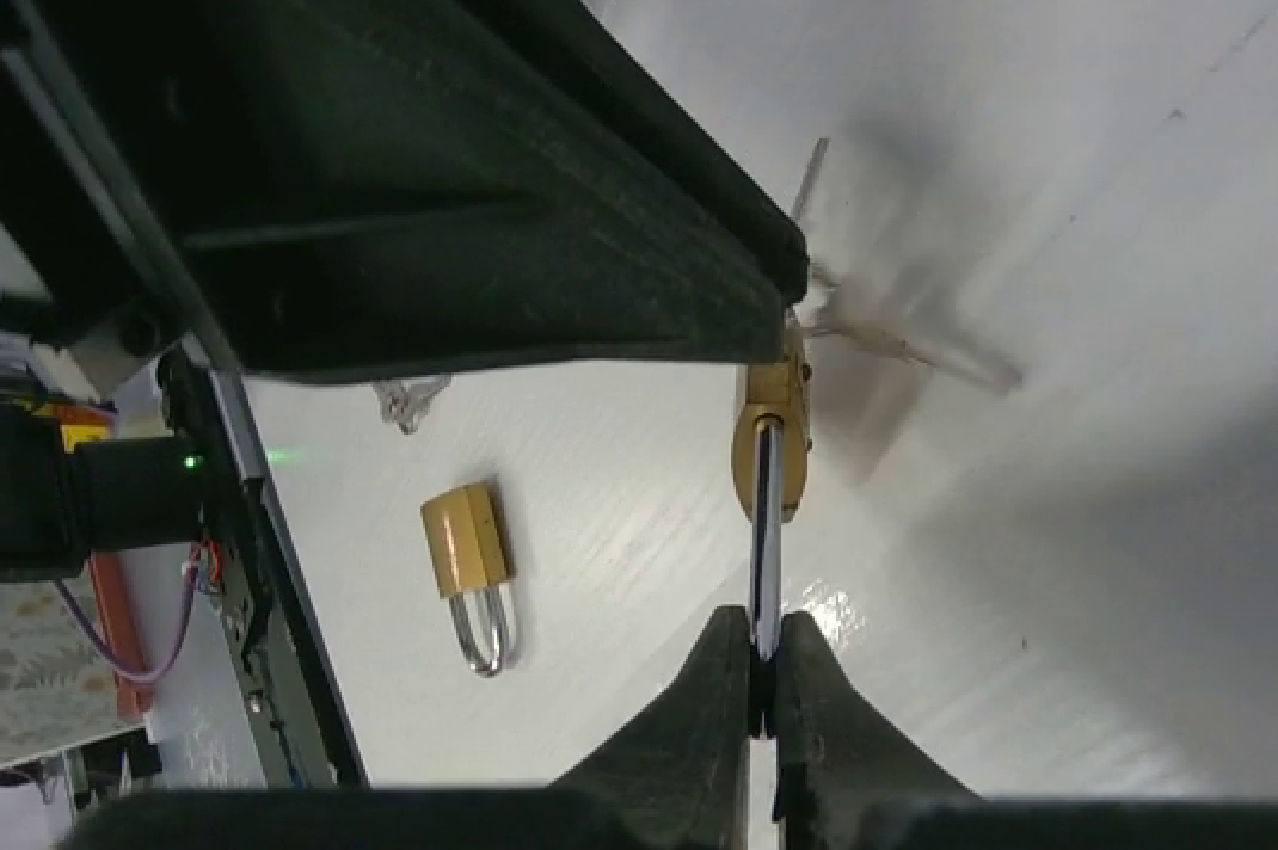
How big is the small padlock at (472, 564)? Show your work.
True size ≈ 5.7 cm
Edges: (450, 492), (503, 666)
Size in the image = √((503 − 450)² + (666 − 492)²) = 182 px
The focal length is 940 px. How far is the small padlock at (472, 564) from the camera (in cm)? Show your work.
Depth = focal length × true size / size in the image = 940 × 5.7 / 182 = 29.4 cm
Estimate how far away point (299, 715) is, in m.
0.479
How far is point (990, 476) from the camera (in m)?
0.155
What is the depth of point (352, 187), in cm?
12.3
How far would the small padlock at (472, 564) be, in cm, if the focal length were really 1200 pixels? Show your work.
Depth = focal length × true size / size in the image = 1200 × 5.7 / 182 = 37.6 cm
